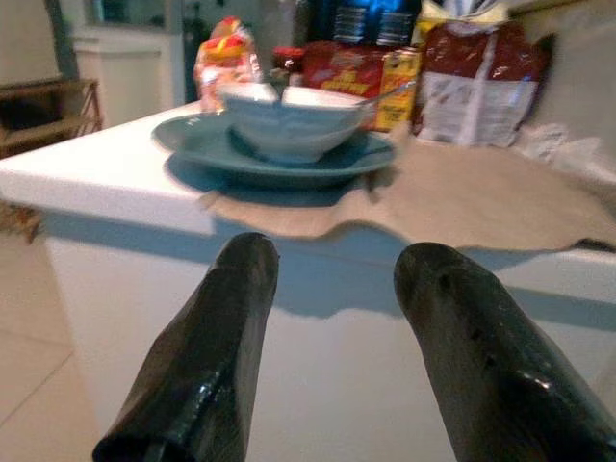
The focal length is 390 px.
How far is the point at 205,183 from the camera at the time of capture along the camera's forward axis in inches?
13.27

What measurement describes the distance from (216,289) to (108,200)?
0.968 ft

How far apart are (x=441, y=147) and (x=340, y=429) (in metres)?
0.392

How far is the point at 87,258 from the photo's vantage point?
382mm

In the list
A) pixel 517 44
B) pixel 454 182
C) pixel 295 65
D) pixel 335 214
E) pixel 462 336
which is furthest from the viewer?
pixel 295 65

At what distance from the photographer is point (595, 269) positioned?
0.278 meters

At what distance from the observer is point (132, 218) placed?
32.8 centimetres

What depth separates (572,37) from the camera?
1.594 feet

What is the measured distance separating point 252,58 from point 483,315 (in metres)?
0.634

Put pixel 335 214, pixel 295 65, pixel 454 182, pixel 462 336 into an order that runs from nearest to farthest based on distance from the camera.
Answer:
1. pixel 462 336
2. pixel 335 214
3. pixel 454 182
4. pixel 295 65

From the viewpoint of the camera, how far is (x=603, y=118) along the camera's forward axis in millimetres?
398

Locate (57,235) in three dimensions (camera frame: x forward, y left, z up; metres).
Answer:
(0.373, 0.238, -0.008)

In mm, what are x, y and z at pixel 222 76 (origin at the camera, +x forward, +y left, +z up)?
(604, 128, 234)

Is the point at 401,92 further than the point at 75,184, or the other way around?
the point at 401,92

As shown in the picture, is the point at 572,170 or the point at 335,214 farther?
the point at 572,170

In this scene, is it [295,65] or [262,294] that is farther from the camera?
[295,65]

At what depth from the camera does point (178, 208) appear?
0.315 meters

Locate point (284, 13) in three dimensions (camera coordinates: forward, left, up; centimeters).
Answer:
(67.5, 3.6, 37.1)

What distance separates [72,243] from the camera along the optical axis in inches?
14.78

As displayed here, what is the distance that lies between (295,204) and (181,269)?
137 millimetres

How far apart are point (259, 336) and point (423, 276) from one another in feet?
0.129

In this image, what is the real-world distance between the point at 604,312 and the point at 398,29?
2.051 ft

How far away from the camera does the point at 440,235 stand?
0.910 ft
